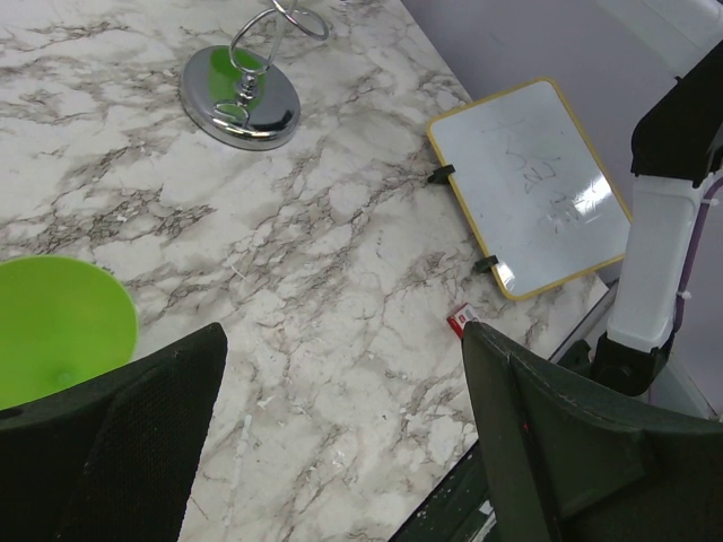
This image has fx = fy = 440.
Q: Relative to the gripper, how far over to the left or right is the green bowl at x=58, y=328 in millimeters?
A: 191 mm to the left
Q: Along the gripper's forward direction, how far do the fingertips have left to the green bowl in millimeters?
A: about 77 mm
